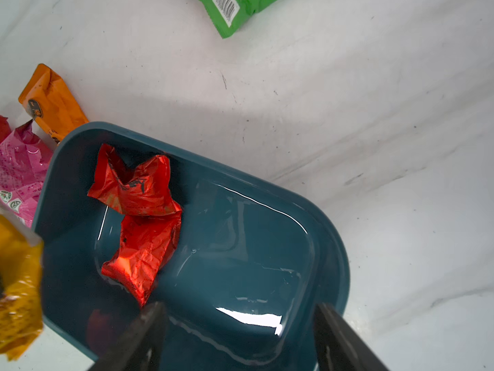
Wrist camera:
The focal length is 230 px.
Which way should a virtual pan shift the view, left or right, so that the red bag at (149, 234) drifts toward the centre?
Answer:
left
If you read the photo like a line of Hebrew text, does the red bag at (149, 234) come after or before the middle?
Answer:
after
